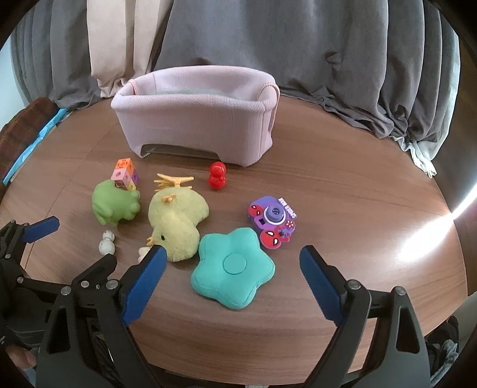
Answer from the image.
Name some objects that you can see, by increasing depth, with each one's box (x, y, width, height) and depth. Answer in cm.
- teal star plush: [191, 227, 84, 82], 15.4 cm
- white small figurine: [137, 247, 15, 16], 16.3 cm
- green plush toy: [147, 174, 62, 88], 16.5 cm
- green plush toy: [92, 180, 48, 46], 16.8 cm
- white small figurine: [102, 230, 13, 12], 17.4 cm
- pink fabric basket: [111, 65, 169, 101], 18.8 cm
- purple toy camera: [248, 196, 48, 53], 19.1 cm
- colorful toy block: [111, 168, 20, 21], 19.5 cm
- colorful toy block: [115, 158, 19, 19], 21.4 cm
- red plastic toy: [208, 161, 18, 29], 22.6 cm

